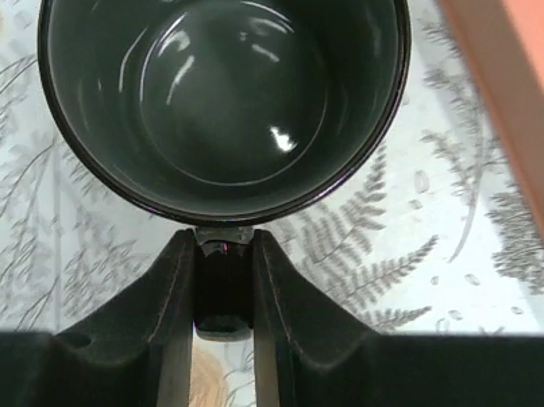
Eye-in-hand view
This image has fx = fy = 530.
Operator: Depth to the spot at pixel <286, 68>, please. (Unit: cm) A rough figure will do.
Robot: 16
Operator: Which is the more faraway one, the spot at pixel <150, 155> or the spot at pixel <166, 373>?
Robot: spot at pixel <150, 155>
Operator: How much distance separates the camera from the spot at pixel <359, 34> (cm)? A rough figure will do.
Robot: 14
Operator: Measure the spot at pixel <184, 143> to the spot at pixel <388, 69>, straight line. (Unit: cm) A rough figure will do.
Robot: 6
Operator: Is the spot at pixel <184, 143> more in the foreground than the spot at pixel <96, 18>? Yes or no?
Robot: no
Operator: The spot at pixel <388, 69>: more than 5 centimetres from the lens or not? Yes or no?
Robot: yes
Operator: I'm wondering how far the spot at pixel <359, 34> is from the spot at pixel <96, 18>. (Unit: cm) A rough figure will do.
Robot: 7
